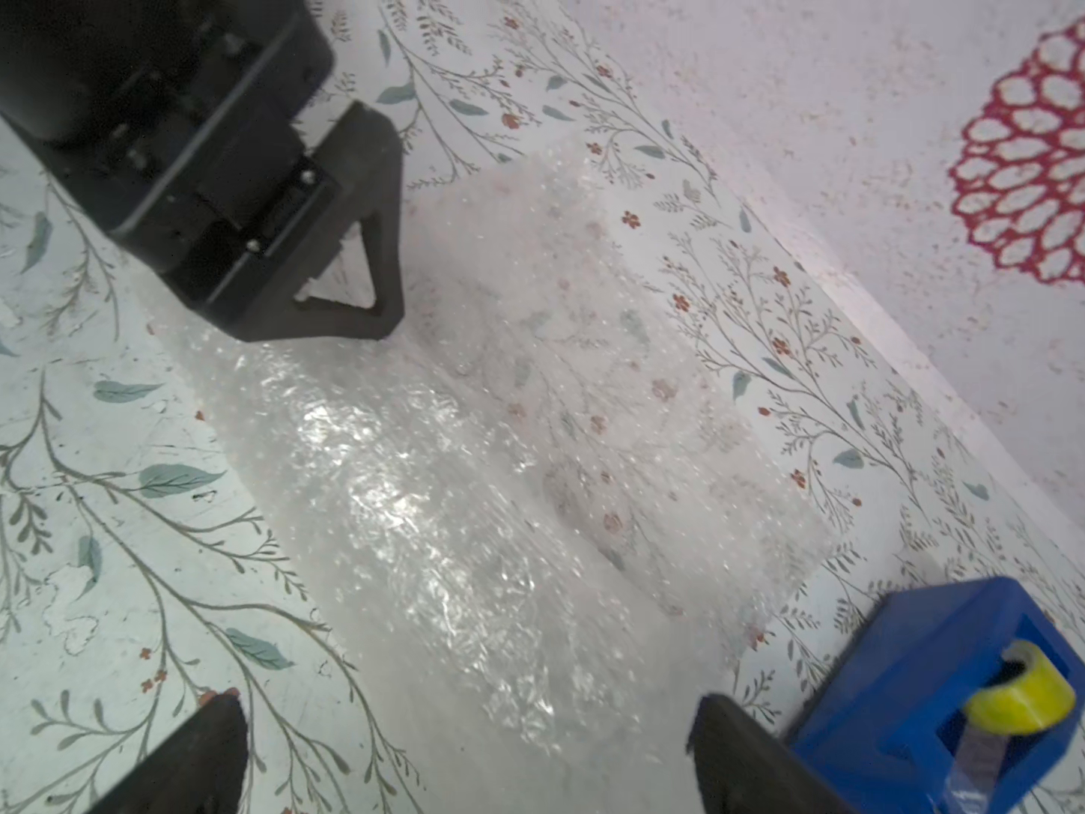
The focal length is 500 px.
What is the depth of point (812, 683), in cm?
27.9
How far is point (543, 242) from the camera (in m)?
0.350
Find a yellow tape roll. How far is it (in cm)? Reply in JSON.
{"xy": [1024, 706], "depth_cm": 22.0}
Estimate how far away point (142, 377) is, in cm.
22.8
